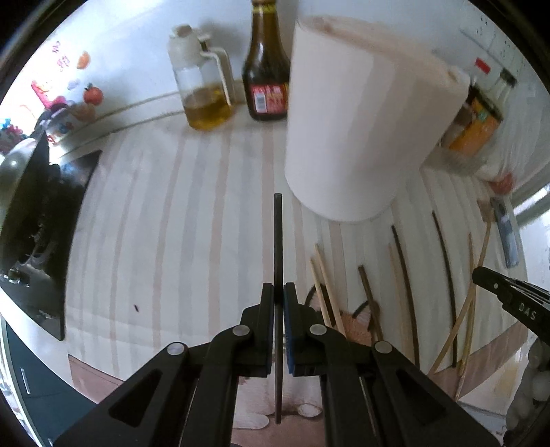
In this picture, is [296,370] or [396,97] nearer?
[296,370]

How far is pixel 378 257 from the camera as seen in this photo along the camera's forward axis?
0.240 metres

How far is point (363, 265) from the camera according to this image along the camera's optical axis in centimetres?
23.3

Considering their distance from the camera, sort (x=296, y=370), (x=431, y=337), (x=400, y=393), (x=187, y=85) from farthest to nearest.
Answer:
(x=187, y=85), (x=431, y=337), (x=296, y=370), (x=400, y=393)

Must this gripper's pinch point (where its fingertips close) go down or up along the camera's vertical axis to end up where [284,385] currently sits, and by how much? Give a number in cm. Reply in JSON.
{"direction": "down", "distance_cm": 13.3}

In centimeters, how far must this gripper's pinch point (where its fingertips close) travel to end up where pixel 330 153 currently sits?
11.1

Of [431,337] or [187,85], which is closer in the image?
[431,337]

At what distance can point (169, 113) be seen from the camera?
330mm

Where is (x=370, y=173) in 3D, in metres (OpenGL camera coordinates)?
(0.079, 0.051, -0.159)

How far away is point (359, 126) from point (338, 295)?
178 millimetres

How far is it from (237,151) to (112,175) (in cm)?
24.0

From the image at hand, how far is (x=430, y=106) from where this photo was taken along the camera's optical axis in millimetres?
83

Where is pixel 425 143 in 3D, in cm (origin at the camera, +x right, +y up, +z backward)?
(11.3, 6.9, -12.0)

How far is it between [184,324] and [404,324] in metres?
0.267

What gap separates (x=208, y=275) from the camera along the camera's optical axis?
0.233m

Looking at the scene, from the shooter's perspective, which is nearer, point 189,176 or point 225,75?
point 225,75

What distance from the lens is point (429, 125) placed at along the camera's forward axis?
0.099 m

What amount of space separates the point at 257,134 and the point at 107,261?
302 mm

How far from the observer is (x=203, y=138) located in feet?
0.993

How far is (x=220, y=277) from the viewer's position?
0.233m

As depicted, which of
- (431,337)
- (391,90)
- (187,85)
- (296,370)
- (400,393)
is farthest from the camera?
(187,85)

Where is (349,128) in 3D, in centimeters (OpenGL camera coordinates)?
(4.9, 7.1, -12.3)

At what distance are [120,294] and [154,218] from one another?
119 mm

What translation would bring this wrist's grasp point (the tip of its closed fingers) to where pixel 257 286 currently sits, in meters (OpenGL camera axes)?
(-0.021, -0.023, -0.100)

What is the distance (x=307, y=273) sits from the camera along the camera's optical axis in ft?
0.770

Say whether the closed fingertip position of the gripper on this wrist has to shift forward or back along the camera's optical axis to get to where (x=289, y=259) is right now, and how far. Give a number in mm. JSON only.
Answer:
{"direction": "forward", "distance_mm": 110}

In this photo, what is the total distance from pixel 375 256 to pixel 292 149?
16.1 cm
